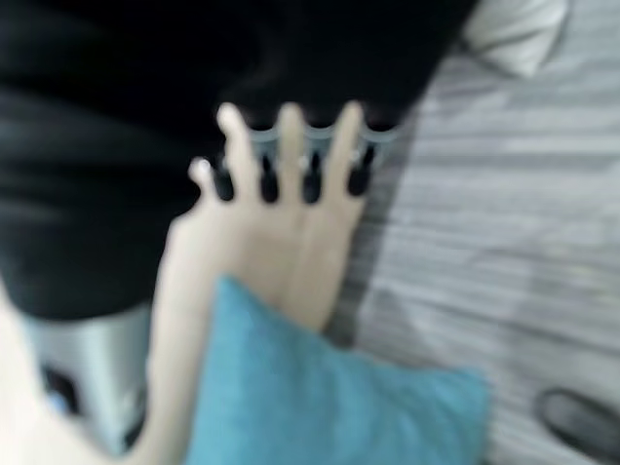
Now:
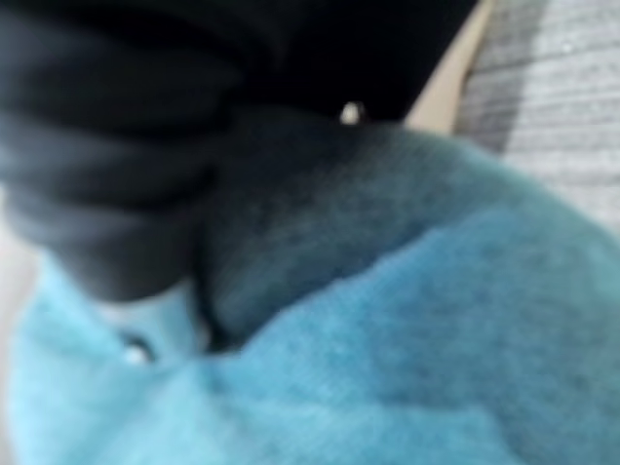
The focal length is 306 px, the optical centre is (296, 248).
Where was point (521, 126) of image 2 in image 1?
[381, 262]
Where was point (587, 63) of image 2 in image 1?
[411, 235]
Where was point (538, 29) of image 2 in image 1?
[390, 207]
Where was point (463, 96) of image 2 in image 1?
[353, 235]
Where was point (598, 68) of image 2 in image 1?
[416, 239]
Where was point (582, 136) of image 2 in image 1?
[408, 276]
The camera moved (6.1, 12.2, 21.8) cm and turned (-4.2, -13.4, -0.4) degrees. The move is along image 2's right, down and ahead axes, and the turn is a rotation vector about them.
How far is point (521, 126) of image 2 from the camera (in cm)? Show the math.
Match in image 1: (381, 262)
Lens distortion: small
Without the rotation = (381, 262) rotated by (4.2, 13.4, 0.4) degrees = (465, 241)
Disparity in y = 241 - 126 = 115 px
Pixels from centre = 241 - 248 = -7 px
Depth = (focal length · move down - pixels from centre · move ahead) / disparity = (306 · 12.2 - (-7) · 21.8) / 115 = (3733.2 - (-152.6)) / 115 = 3885.8 / 115 = 33.8 cm
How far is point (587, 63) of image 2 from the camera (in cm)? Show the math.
Match in image 1: (411, 235)
Lens distortion: small
Without the rotation = (411, 235) rotated by (4.2, 13.4, 0.4) degrees = (504, 210)
Disparity in y = 210 - 63 = 147 px
Pixels from centre = 210 - 248 = -38 px
Depth = (focal length · move down - pixels from centre · move ahead) / disparity = (306 · 12.2 - (-38) · 21.8) / 147 = (3733.2 - (-828.4)) / 147 = 4561.6 / 147 = 31.0 cm
